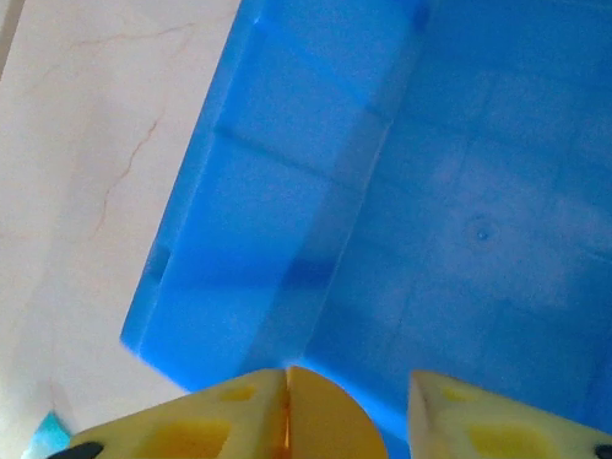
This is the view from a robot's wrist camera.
Prompt: fingertips—the rounded yellow lego at (x=325, y=441) distance? Reply in plain English.
Response: Something like 1.2 cm.

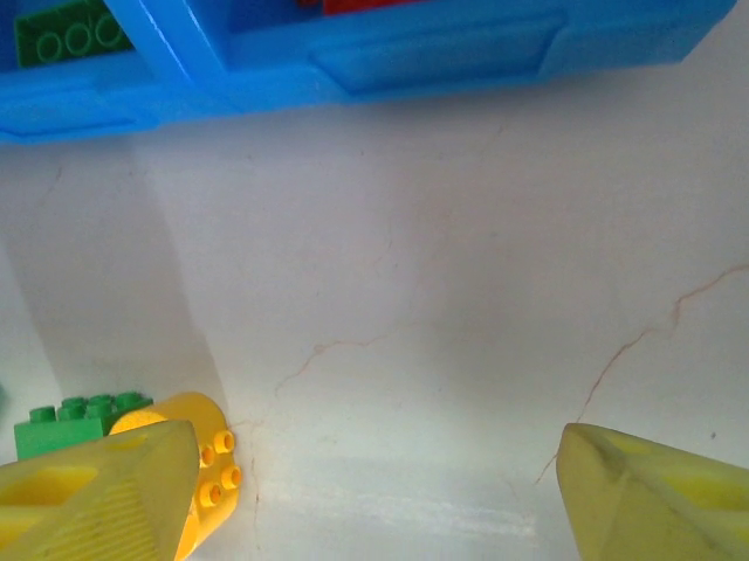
Prompt: fingertips—the containers at (x=352, y=64) distance? Reply in plain English.
Response: Something like 11.3 cm.

